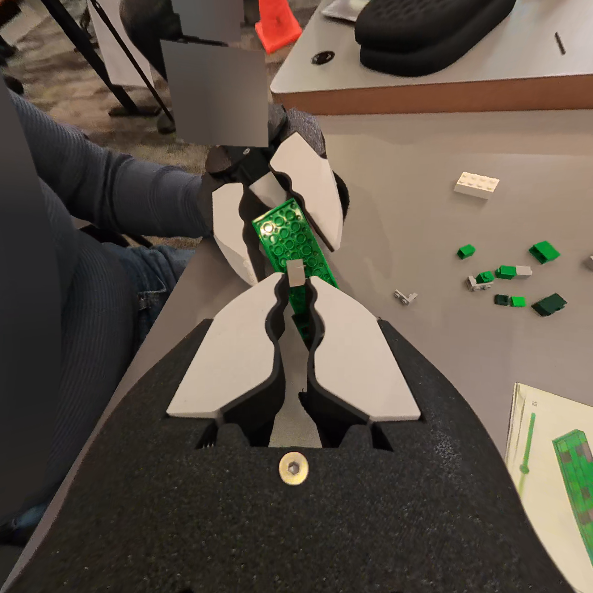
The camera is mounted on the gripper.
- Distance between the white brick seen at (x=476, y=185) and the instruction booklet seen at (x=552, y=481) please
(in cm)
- 23.6 cm
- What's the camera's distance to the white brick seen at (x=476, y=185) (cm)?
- 23.8 cm
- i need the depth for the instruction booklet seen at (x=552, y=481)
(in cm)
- 15.4 cm
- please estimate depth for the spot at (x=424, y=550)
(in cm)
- 4.0 cm
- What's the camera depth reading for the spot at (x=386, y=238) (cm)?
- 25.0 cm
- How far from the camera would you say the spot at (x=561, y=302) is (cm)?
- 18.4 cm
